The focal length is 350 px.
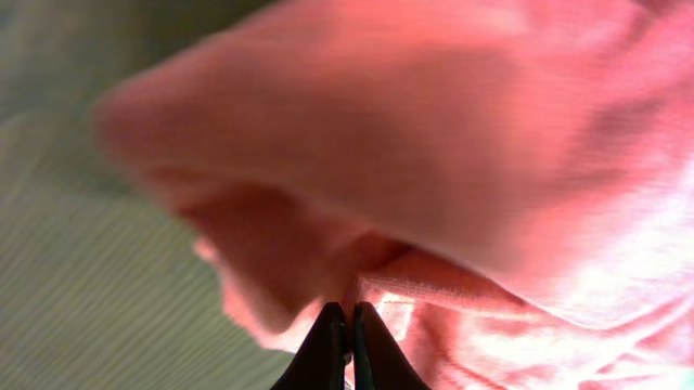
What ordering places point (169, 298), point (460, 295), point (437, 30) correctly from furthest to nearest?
point (169, 298) > point (460, 295) > point (437, 30)

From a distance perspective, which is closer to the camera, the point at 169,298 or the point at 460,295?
the point at 460,295

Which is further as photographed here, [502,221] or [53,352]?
[53,352]

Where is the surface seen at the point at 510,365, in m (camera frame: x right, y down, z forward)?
(0.064, 0.068, 0.140)

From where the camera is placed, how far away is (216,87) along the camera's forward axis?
0.390ft

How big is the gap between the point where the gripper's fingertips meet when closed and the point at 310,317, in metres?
0.044

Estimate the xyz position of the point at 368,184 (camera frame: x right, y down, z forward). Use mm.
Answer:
(7, -4, 128)

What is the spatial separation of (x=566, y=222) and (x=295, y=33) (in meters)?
0.114

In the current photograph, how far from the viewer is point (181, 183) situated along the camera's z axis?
13.3 centimetres

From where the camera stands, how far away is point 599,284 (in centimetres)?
12.9

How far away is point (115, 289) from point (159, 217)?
4.5 cm

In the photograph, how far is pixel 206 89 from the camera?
0.392 feet

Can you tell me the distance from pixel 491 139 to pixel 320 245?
7.1 centimetres

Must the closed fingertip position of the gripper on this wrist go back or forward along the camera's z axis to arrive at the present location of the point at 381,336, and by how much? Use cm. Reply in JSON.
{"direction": "back", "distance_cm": 2.2}

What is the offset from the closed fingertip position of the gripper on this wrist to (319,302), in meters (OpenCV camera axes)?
(-0.010, 0.007, 0.038)

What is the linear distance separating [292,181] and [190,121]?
41mm

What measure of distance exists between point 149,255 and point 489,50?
15.0 centimetres

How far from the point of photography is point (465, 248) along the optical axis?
132 mm

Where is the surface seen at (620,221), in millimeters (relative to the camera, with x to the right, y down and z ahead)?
(96, 9, 123)

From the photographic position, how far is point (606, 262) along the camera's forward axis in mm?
127

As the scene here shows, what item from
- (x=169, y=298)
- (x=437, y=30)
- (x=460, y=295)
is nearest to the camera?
(x=437, y=30)

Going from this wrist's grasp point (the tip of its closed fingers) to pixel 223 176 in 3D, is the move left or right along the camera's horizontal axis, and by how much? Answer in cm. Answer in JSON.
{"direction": "left", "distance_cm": 4.6}

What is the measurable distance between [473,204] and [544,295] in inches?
1.77

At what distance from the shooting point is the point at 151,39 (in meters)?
0.116

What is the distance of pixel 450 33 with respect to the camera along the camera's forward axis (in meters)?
0.109

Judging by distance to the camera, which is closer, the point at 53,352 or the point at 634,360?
the point at 634,360

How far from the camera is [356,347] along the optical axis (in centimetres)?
7.6
